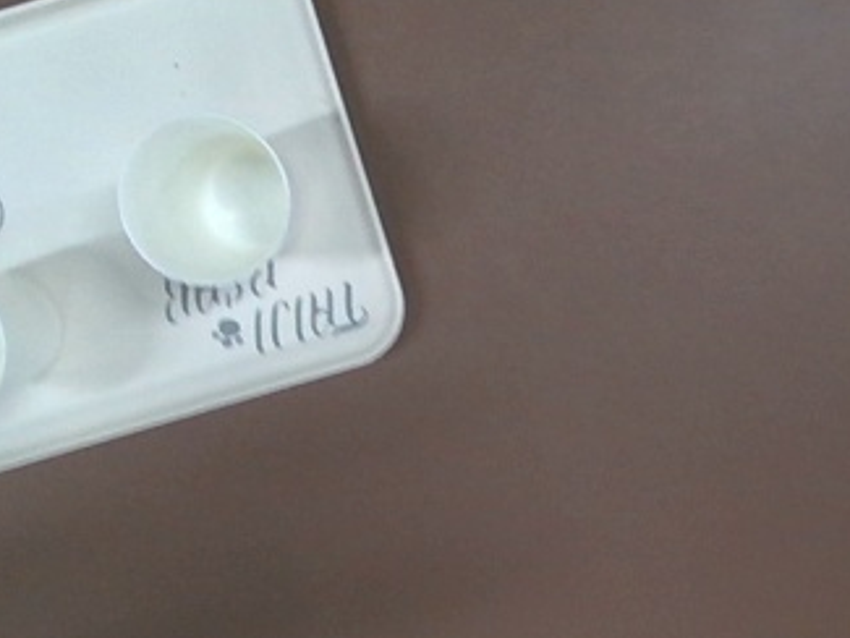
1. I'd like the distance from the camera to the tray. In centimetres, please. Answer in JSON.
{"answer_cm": 51.9}
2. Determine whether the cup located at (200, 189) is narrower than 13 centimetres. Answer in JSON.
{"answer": true}
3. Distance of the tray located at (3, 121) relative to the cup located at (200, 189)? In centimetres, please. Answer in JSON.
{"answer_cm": 10.8}
